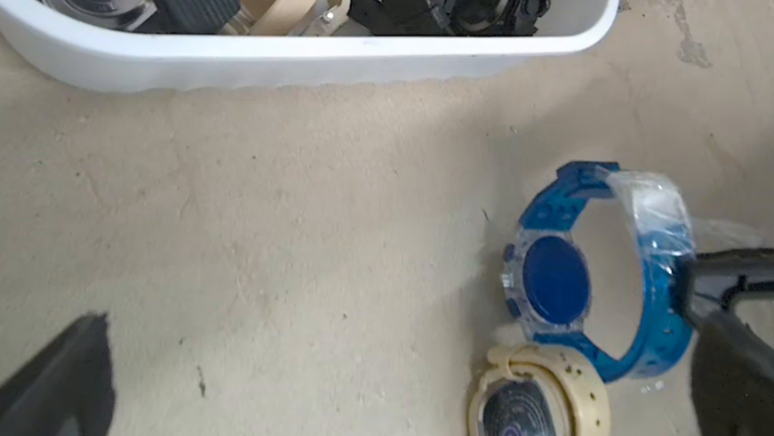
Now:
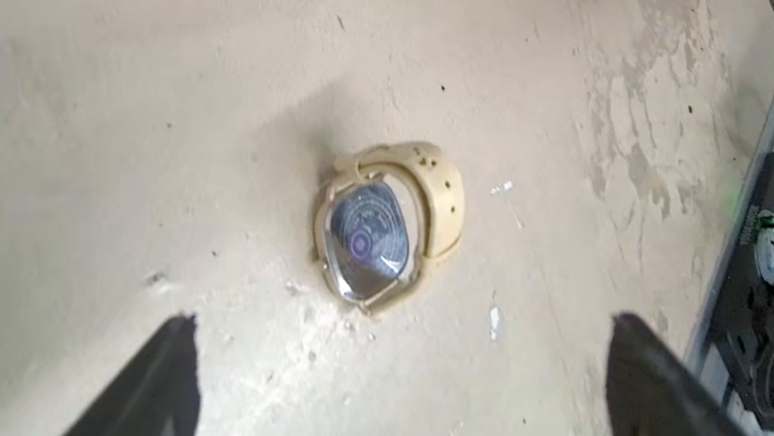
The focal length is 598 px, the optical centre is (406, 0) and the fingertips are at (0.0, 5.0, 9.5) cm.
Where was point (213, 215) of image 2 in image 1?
[380, 402]
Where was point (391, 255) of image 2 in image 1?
out of view
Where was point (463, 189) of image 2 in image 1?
[608, 402]
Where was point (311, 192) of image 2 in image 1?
[464, 382]
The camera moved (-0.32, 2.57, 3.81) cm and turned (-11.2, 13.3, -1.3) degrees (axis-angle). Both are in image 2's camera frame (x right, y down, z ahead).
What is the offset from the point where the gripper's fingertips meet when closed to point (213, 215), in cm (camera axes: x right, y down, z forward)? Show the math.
Match in image 1: (380, 402)
Lens distortion: small, but non-square pixels can throw off triangulation
Depth by eye ≈ 17.2 cm
Right of the camera ≈ -5.5 cm
Down from the camera ≈ 5.8 cm
Offset = (right, down, depth) − fingertips = (-5.5, 5.8, 17.2) − (0.0, 5.0, 9.5) = (-5.5, 0.8, 7.7) cm
Between the fingers? no
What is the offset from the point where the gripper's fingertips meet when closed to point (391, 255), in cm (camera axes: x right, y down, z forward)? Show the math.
Match in image 1: out of view, so can't triangulate
Depth by eye ≈ 17.7 cm
Right of the camera ≈ -0.4 cm
Down from the camera ≈ 7.1 cm
Offset = (right, down, depth) − fingertips = (-0.4, 7.1, 17.7) − (0.0, 5.0, 9.5) = (-0.4, 2.1, 8.2) cm
Between the fingers? no
